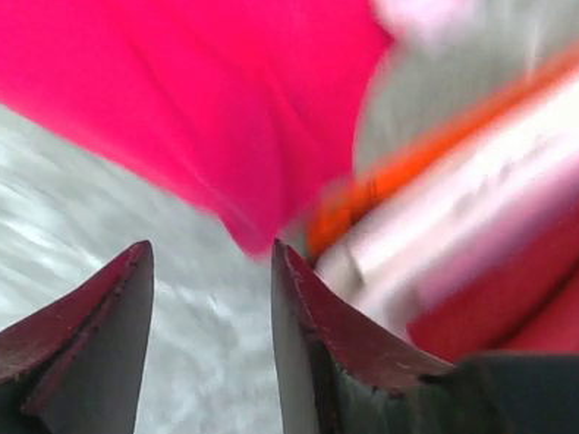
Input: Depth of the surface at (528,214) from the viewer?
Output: Around 22.4 centimeters.
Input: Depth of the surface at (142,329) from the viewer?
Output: Around 13.1 centimeters.
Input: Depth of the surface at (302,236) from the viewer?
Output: Around 27.3 centimeters.
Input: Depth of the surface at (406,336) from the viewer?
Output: Around 20.9 centimeters.
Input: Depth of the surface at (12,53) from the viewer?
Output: Around 18.4 centimeters.
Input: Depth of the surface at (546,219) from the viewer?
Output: Around 21.9 centimeters.
